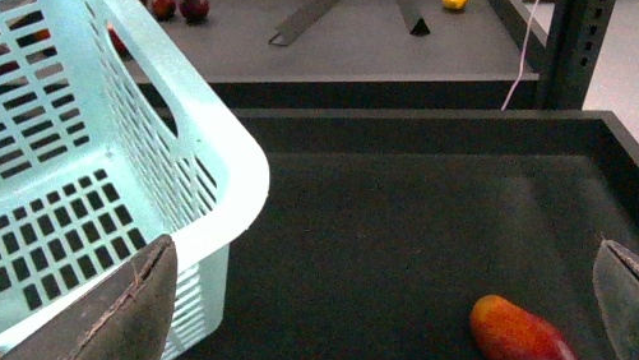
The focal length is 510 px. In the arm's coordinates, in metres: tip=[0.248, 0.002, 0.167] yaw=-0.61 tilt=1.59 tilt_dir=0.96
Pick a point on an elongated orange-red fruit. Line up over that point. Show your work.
Elongated orange-red fruit: pixel (524, 346)
Going straight down, the gripper lands: below the picture
Offset right in the picture ≈ 0.149 m
Offset up in the picture ≈ 0.246 m
Picture right, in the arm's axes = (cos(yaw), sin(yaw)) = (cos(-0.61), sin(-0.61)) = (0.820, -0.573)
Picture up, in the arm's axes = (-sin(yaw), cos(yaw)) = (0.573, 0.820)
Move = offset right × picture right + offset up × picture up = 0.149 × (0.820, -0.573) + 0.246 × (0.573, 0.820) = (0.263, 0.116) m
Goal = tip + move = (0.248, 0.002) + (0.263, 0.116) = (0.511, 0.118) m
Distance to move = √(0.263² + 0.116²) = 0.287 m
Lined up before moving (within 0.02 m)? 0.287 ≥ 0.02, so no
